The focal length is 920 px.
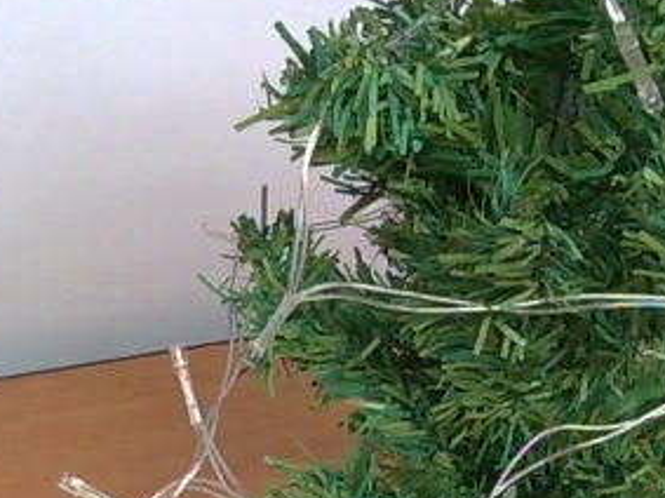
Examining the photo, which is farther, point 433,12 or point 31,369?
point 31,369

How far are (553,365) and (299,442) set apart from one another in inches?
13.79

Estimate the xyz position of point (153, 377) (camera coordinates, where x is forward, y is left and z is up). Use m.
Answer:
(0.663, 0.130, -0.094)

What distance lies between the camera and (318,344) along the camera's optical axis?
26.4 centimetres

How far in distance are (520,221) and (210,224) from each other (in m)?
0.50

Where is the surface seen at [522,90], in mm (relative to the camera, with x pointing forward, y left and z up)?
(261, -53, 43)

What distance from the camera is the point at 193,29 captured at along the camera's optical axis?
0.62 meters

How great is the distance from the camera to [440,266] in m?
0.23

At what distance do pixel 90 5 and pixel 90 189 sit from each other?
0.403 feet

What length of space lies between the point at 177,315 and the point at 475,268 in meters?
0.53

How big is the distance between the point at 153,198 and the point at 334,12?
0.591 feet

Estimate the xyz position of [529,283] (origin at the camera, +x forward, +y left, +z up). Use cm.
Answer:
(22.6, -4.8, -0.9)

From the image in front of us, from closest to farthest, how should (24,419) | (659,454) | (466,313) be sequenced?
1. (466,313)
2. (659,454)
3. (24,419)

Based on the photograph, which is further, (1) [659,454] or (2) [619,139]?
(1) [659,454]

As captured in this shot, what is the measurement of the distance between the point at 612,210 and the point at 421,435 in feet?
0.31

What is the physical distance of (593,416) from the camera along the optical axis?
290 mm

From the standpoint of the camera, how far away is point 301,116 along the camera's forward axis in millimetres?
245

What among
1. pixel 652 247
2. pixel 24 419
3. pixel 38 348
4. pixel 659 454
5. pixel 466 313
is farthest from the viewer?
pixel 38 348

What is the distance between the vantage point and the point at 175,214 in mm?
679

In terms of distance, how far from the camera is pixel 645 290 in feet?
0.78

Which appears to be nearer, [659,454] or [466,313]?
[466,313]

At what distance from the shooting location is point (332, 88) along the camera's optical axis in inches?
9.22

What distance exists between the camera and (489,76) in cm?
24.6
